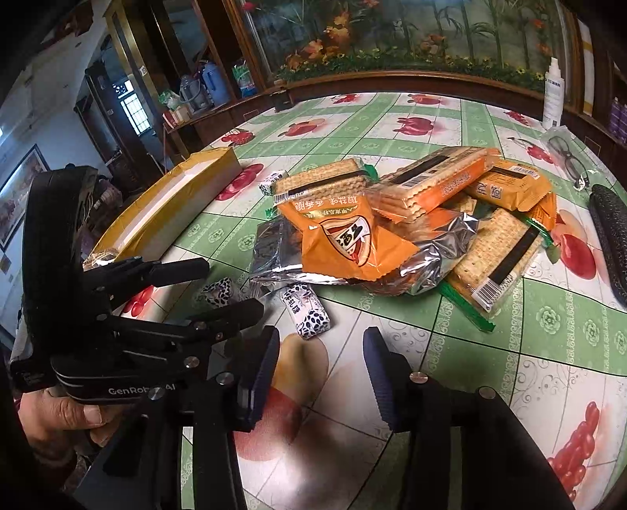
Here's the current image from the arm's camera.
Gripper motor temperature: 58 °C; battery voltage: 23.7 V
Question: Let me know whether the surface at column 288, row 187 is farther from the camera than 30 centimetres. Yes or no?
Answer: no

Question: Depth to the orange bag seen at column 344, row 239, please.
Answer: 12.8 centimetres

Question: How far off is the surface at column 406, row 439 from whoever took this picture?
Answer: 9.5 centimetres

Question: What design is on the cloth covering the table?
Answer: It has green and white checks with pictures of fruit.

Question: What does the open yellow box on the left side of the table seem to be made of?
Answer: Cardboard

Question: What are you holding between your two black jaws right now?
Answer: Nothing

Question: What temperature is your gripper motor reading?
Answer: My gripper motor is reading 58 °C.

